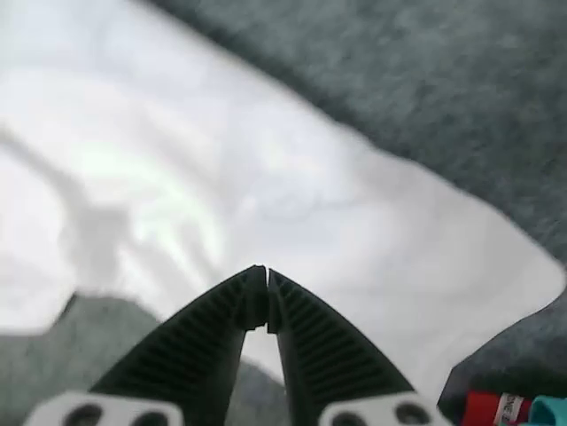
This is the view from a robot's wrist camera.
In camera coordinates, the spot at pixel x=158, y=92 has a depth of 176mm.
The estimated depth of the spot at pixel x=6, y=186 from the camera is 190mm.
The z-distance from the camera to the spot at pixel x=144, y=237 is 201mm.
The spot at pixel x=347, y=120 has a depth from the camera of 183mm.
The spot at pixel x=215, y=191 is at a depth of 192mm.
The estimated depth of the spot at pixel x=392, y=103 from the camera is 181mm.
The range from the camera to the spot at pixel x=524, y=177 is 194mm.
Going straight from the spot at pixel x=158, y=92 to the spot at pixel x=524, y=177 covers 176mm.
